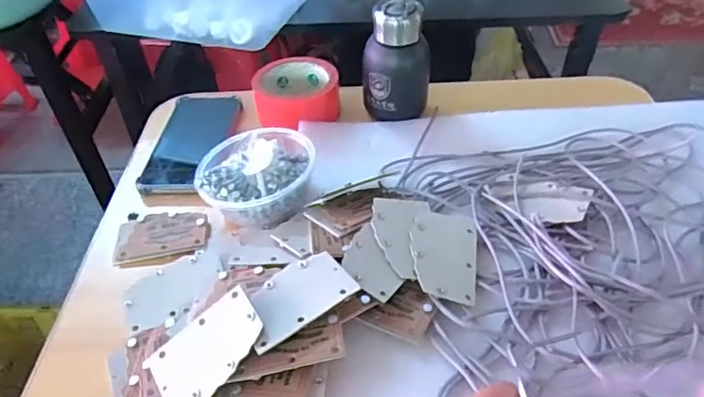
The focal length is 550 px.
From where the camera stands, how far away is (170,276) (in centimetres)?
46.7

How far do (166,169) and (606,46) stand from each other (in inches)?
87.15

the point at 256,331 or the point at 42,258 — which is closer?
the point at 256,331

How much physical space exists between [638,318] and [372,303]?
0.20 metres

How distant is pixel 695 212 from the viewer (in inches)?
18.96

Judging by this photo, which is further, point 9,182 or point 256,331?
point 9,182

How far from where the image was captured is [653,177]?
514 mm

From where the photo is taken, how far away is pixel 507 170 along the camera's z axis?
0.52 metres

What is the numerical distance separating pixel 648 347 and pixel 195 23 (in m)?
0.63

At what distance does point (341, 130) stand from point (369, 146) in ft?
0.15

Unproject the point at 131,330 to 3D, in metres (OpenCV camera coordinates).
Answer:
(-0.176, 0.105, 0.436)

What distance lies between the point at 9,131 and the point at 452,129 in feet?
5.65

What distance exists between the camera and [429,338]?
0.40 metres

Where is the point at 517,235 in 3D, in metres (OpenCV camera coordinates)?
(0.140, 0.031, 0.462)

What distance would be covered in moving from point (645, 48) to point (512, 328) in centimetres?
223.3

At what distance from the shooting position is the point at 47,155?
1731 millimetres

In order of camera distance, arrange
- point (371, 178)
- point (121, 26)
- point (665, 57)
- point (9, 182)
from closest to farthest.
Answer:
point (371, 178)
point (121, 26)
point (9, 182)
point (665, 57)

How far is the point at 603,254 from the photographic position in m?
0.45

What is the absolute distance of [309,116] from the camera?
613 mm

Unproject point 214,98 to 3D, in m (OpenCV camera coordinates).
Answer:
(-0.168, -0.122, 0.663)

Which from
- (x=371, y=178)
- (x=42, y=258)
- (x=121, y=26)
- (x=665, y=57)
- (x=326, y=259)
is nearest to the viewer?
(x=326, y=259)

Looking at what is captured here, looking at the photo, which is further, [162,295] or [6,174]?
[6,174]

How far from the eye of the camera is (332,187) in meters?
0.53
